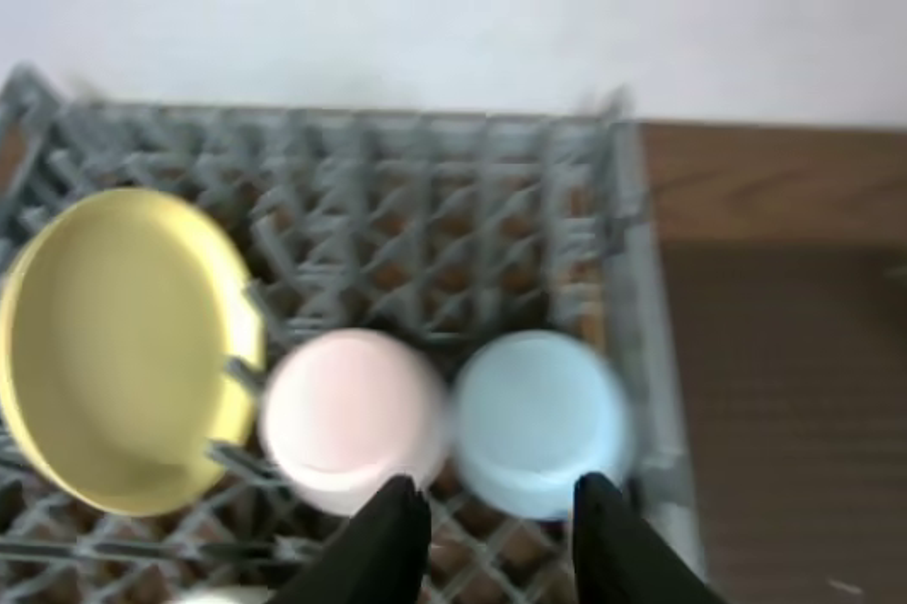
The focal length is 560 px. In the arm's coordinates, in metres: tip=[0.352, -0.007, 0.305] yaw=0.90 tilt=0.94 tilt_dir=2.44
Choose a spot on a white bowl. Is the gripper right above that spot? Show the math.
White bowl: pixel (350, 418)
Going straight down, the gripper lands at: (466, 573)
Gap right in the picture ≈ -0.071 m
Gap up in the picture ≈ 0.078 m
Picture right, in the arm's axes = (cos(yaw), sin(yaw)) = (cos(0.90), sin(0.90)) = (0.622, 0.783)
Picture up, in the arm's axes = (-sin(yaw), cos(yaw)) = (-0.783, 0.622)
Move = gap right × picture right + gap up × picture up = -0.071 × (0.622, 0.783) + 0.078 × (-0.783, 0.622) = (-0.105, -0.007) m
New position = tip + move = (0.352, -0.007) + (-0.105, -0.007) = (0.247, -0.014) m
Length of the move = √((-0.105)² + (-0.007)²) = 0.105 m
Lined up (within 0.02 m)? 0.105 ≥ 0.02, so no
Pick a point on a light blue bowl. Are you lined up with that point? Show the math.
Light blue bowl: pixel (536, 418)
Going straight down, the gripper lands at: (466, 573)
Gap right in the picture ≈ 0.038 m
Gap up in the picture ≈ 0.080 m
Picture right, in the arm's axes = (cos(yaw), sin(yaw)) = (cos(0.90), sin(0.90)) = (0.622, 0.783)
Picture up, in the arm's axes = (-sin(yaw), cos(yaw)) = (-0.783, 0.622)
Move = gap right × picture right + gap up × picture up = 0.038 × (0.622, 0.783) + 0.080 × (-0.783, 0.622) = (-0.039, 0.080) m
New position = tip + move = (0.352, -0.007) + (-0.039, 0.080) = (0.313, 0.073) m
Length of the move = √((-0.039)² + 0.080²) = 0.089 m
Lined up (within 0.02 m)? 0.089 ≥ 0.02, so no
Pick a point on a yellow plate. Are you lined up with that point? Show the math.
Yellow plate: pixel (111, 348)
Going straight down, the gripper lands at: (466, 573)
Gap right in the picture ≈ -0.206 m
Gap up in the picture ≈ 0.108 m
Picture right, in the arm's axes = (cos(yaw), sin(yaw)) = (cos(0.90), sin(0.90)) = (0.622, 0.783)
Picture up, in the arm's axes = (-sin(yaw), cos(yaw)) = (-0.783, 0.622)
Move = gap right × picture right + gap up × picture up = -0.206 × (0.622, 0.783) + 0.108 × (-0.783, 0.622) = (-0.213, -0.094) m
New position = tip + move = (0.352, -0.007) + (-0.213, -0.094) = (0.139, -0.101) m
Length of the move = √((-0.213)² + (-0.094)²) = 0.233 m
Lined up (within 0.02 m)? 0.233 ≥ 0.02, so no
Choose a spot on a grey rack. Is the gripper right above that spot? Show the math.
Grey rack: pixel (450, 188)
Going straight down, the gripper lands at: (466, 573)
Gap right in the picture ≈ -0.025 m
Gap up in the picture ≈ 0.319 m
Picture right, in the arm's axes = (cos(yaw), sin(yaw)) = (cos(0.90), sin(0.90)) = (0.622, 0.783)
Picture up, in the arm's axes = (-sin(yaw), cos(yaw)) = (-0.783, 0.622)
Move = gap right × picture right + gap up × picture up = -0.025 × (0.622, 0.783) + 0.319 × (-0.783, 0.622) = (-0.265, 0.179) m
New position = tip + move = (0.352, -0.007) + (-0.265, 0.179) = (0.087, 0.172) m
Length of the move = √((-0.265)² + 0.179²) = 0.320 m
Lined up (within 0.02 m)? 0.320 ≥ 0.02, so no
